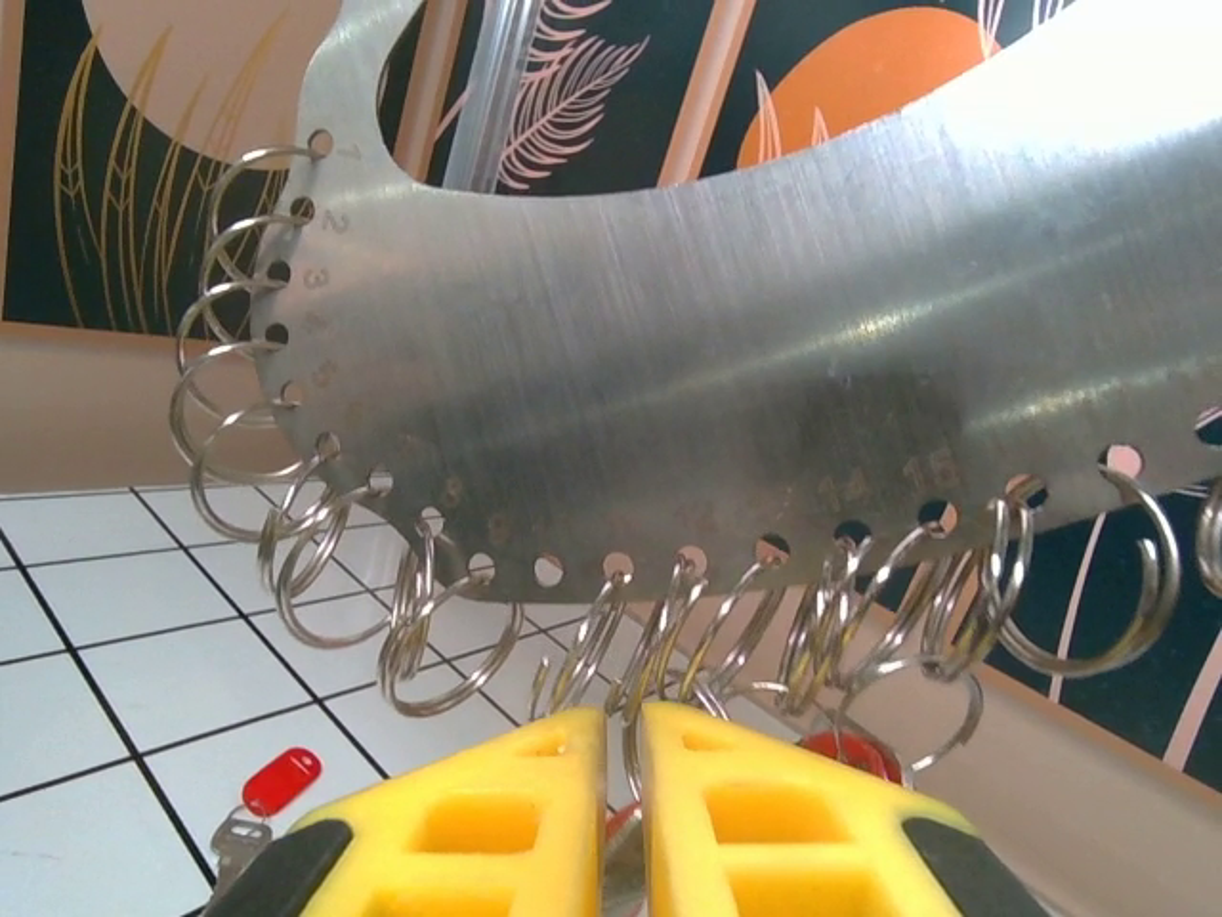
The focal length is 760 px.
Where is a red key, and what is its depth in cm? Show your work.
Pixel: (281, 782)
Endpoints: (249, 809), (311, 753)
Apparent size = sqrt((311 - 249)**2 + (809 - 753)**2) = 84 px
Physical size ~ 4.3 cm
Distance from the camera = focal length * physical size / apparent size = 760 * 4.3 / 84 = 38.9 cm
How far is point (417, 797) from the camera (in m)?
0.069
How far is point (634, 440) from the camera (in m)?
0.095
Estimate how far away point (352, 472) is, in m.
0.106
